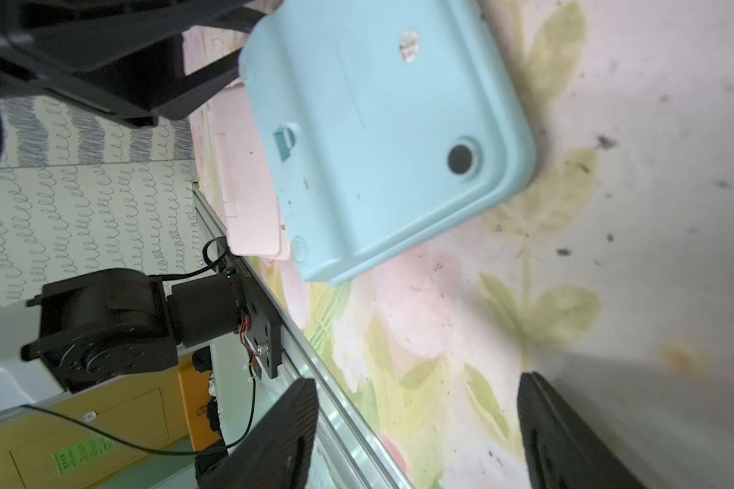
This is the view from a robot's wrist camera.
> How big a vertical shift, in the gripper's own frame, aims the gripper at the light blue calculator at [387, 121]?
Up: 66 millimetres
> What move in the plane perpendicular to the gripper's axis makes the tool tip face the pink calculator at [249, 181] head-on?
Left: 117 millimetres, then up: 7 millimetres
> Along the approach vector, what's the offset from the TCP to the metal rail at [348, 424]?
Approximately 70 millimetres
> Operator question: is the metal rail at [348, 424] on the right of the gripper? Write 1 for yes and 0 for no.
0
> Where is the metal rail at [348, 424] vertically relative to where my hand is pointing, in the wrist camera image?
Down: 130 millimetres
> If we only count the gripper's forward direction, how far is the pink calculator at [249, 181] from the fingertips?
Approximately 143 millimetres
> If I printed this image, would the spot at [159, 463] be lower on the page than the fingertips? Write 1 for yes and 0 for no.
1
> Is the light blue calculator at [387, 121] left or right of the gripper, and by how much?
Left: 10 millimetres
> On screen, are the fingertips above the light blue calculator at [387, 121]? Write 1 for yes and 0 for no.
0
